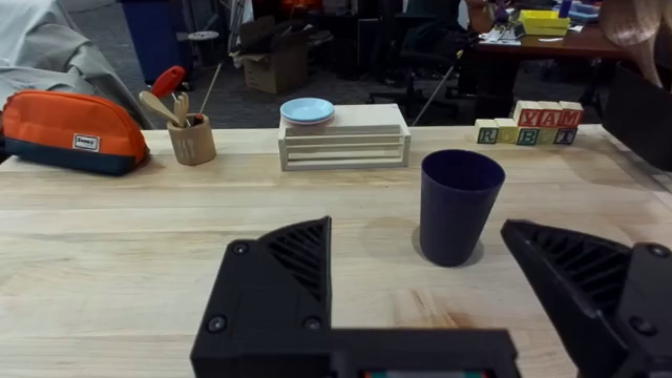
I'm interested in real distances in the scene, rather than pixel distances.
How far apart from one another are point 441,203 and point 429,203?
1.4 centimetres

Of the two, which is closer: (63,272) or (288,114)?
(63,272)

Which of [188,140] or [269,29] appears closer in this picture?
[188,140]

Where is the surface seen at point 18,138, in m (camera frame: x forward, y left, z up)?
(0.569, 0.468, 0.082)

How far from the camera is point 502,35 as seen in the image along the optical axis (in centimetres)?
151.4

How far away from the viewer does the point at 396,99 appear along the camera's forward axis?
287.5 cm

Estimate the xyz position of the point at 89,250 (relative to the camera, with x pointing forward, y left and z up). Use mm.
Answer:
(423, 269, -63)

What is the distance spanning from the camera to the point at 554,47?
138.6cm

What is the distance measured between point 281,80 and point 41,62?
225.1 cm

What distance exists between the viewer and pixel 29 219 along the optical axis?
1.533ft

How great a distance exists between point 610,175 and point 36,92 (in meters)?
0.822

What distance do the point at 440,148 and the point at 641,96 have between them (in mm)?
260

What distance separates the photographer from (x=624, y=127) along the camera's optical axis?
535 millimetres

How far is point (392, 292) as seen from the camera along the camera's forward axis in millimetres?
371

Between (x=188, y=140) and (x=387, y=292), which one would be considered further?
(x=188, y=140)

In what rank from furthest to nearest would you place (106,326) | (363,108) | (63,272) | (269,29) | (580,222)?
(269,29), (363,108), (580,222), (63,272), (106,326)

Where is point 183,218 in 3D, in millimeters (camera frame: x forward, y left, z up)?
(466, 183, -31)

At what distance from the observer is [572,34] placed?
153.5 cm

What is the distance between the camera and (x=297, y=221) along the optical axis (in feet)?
1.506

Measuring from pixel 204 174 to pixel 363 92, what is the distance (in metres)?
2.832

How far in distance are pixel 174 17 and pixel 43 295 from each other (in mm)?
3222

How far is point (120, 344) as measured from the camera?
328 mm

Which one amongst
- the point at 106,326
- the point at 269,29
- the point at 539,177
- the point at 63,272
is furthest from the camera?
the point at 269,29
